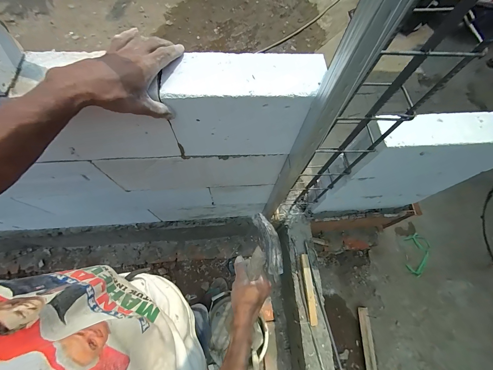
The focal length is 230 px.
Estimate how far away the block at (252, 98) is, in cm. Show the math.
Endpoints: (158, 91), (318, 91)
Real size ≈ 32.8 cm
Apparent size = 318 - 158 = 160 px
Distance = focal length × real size / apparent size = 230 × 32.8 / 160 = 47.1 cm
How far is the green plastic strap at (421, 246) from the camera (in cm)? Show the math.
Endpoints: (416, 232), (418, 276)
Real size ≈ 29.8 cm
Apparent size = √((418 - 416)² + (276 - 232)²) = 44 px
Distance = focal length × real size / apparent size = 230 × 29.8 / 44 = 155.8 cm
